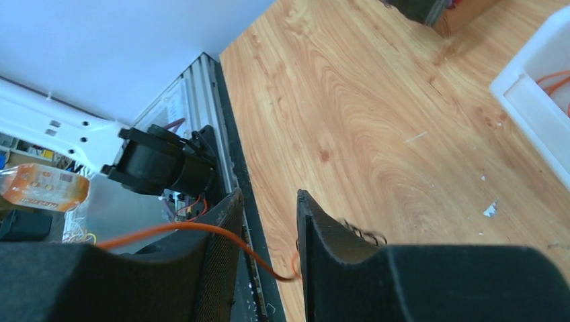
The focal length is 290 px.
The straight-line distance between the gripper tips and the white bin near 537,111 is 20.6 centimetres.
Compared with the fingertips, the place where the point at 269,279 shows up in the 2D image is lower.
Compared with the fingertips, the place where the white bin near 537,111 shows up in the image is higher.
